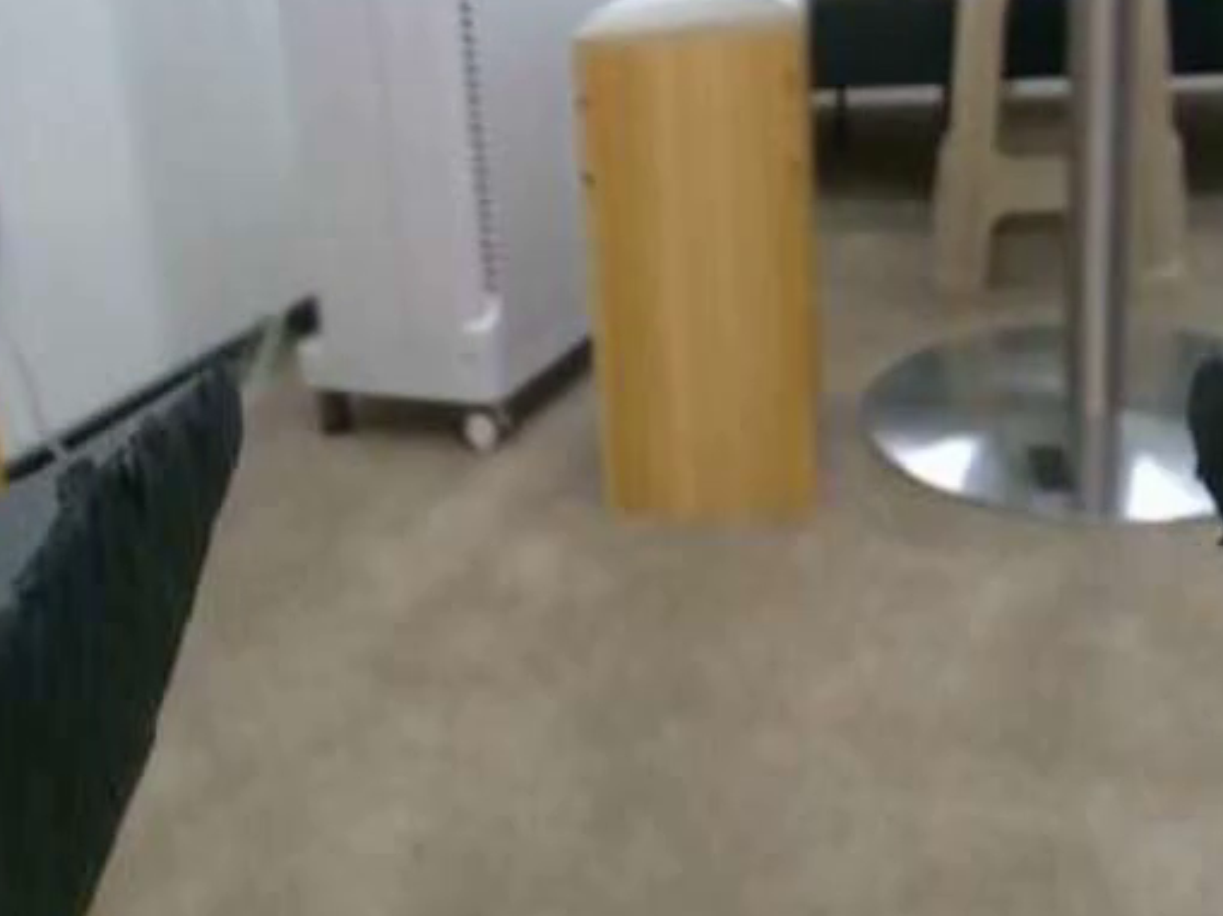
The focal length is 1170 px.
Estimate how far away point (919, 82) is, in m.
2.409
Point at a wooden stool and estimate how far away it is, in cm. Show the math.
Location: (693, 70)
Opposite edges: (592, 253), (813, 244)
Apparent span = √((813 − 592)² + (253 − 244)²) = 221 px
Actual span ≈ 23.4 cm
Distance from the camera = focal length × actual span ÷ apparent span = 1170 × 23.4 ÷ 221 = 123.9 cm
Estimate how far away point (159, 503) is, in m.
0.108
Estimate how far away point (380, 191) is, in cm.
149.2
